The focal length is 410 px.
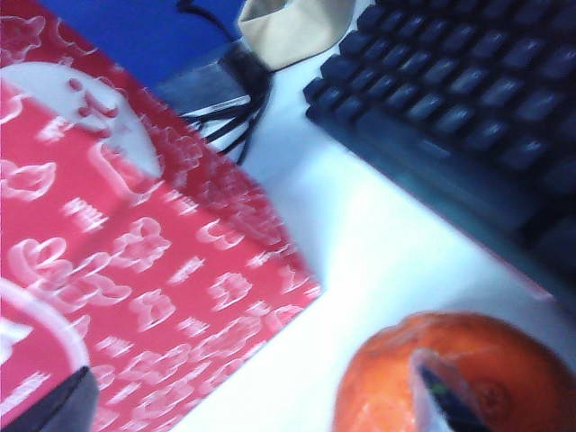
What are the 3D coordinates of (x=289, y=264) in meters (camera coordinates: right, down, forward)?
(-0.002, 0.025, 0.203)

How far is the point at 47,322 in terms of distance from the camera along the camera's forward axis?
16.6 centimetres

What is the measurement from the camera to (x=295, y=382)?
196 mm

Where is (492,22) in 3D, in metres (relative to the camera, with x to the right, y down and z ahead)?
(0.083, -0.080, 0.171)

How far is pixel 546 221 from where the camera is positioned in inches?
5.10

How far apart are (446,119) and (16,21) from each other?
176 mm

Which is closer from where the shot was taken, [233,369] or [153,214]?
[153,214]

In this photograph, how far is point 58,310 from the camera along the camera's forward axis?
0.542 ft

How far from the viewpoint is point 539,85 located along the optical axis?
14.7 cm

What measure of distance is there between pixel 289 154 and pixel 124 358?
0.514ft

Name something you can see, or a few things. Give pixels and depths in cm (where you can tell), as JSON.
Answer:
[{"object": "bag", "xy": [136, 252], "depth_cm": 16.5}, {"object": "orange", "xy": [486, 360]}]

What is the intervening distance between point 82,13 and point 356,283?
39.1cm

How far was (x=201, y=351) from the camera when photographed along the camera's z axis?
20.7 centimetres

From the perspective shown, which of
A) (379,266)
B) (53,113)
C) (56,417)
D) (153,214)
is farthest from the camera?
(379,266)

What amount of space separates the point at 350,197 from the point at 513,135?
0.10m

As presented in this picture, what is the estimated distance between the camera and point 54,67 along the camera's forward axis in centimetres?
15.6

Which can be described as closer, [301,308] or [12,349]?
[12,349]

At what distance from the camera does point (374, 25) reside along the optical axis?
0.743ft
